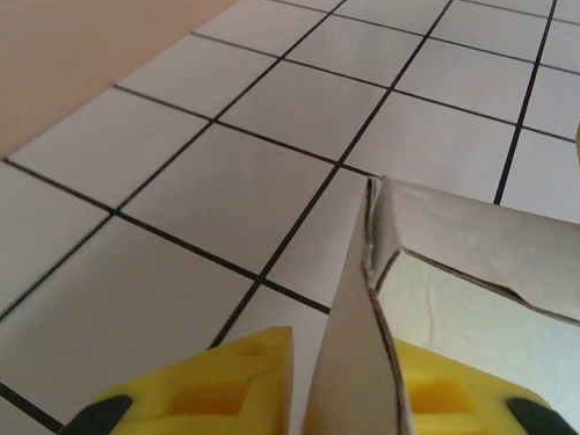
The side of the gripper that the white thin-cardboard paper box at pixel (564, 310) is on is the right.
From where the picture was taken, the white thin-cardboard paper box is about 7.8 centimetres away.
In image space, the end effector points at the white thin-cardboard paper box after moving up.
